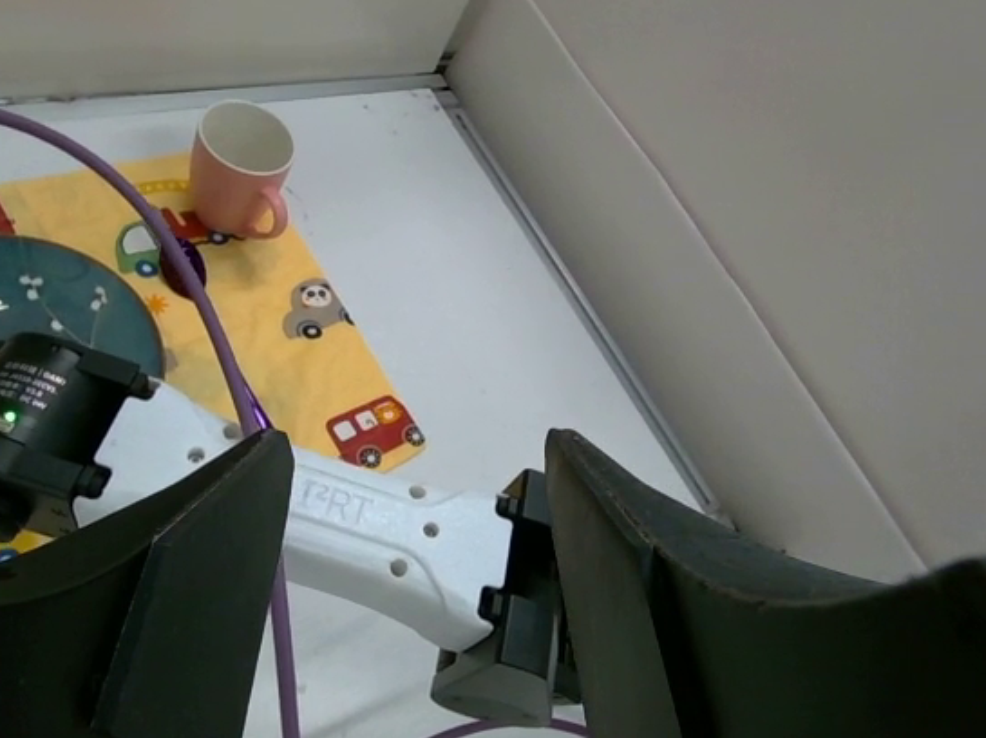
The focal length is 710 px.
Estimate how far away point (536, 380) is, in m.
0.753
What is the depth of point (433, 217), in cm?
79.9
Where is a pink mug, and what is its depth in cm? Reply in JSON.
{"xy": [245, 151], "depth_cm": 62.7}
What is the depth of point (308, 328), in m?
0.654
